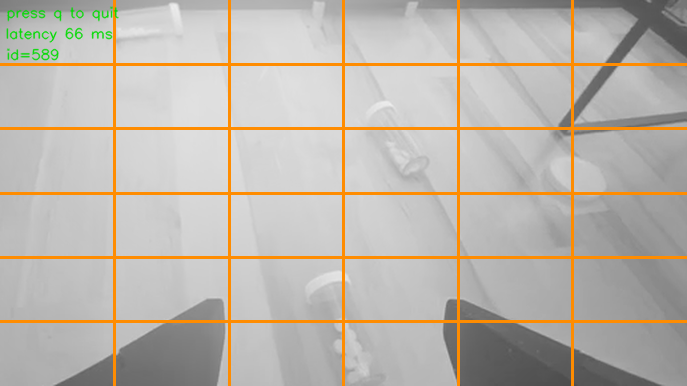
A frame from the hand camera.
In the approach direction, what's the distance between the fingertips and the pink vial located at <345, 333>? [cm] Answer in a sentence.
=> In the pointing direction, the distance still to close between the jaws and the pink vial located at <345, 333> is 11.2 cm.
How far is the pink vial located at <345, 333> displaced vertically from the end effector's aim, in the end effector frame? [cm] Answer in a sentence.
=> The up/down move of the end effector in its own frame that lines it up with the pink vial located at <345, 333> is 7.8 cm down.
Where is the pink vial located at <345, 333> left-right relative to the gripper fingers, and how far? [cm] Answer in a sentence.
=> To be in line with the pink vial located at <345, 333>, the fingertips should slide 1.5 cm to the right.
